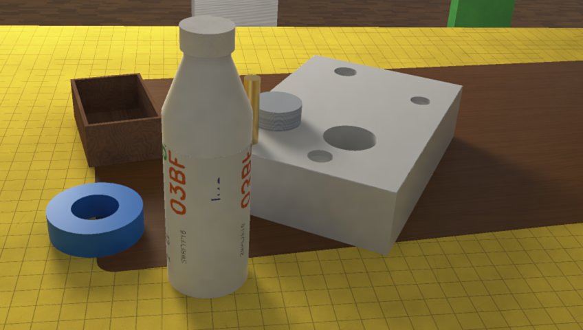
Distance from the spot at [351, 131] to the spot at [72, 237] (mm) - 220 mm
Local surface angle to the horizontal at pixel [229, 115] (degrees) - 69°
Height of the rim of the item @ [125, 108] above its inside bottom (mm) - 34 mm
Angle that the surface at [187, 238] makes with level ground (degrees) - 90°
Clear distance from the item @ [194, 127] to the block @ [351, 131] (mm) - 47 mm
